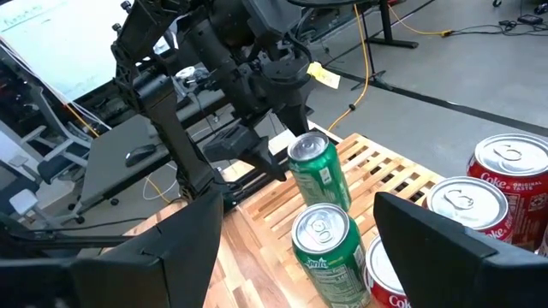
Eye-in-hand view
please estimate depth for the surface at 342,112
approximately 97.3 inches

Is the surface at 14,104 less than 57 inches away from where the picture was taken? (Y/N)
N

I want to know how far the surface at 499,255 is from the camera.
approximately 2.4 inches

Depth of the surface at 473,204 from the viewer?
approximately 8.5 inches

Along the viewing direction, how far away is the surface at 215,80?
approximately 12.7 inches

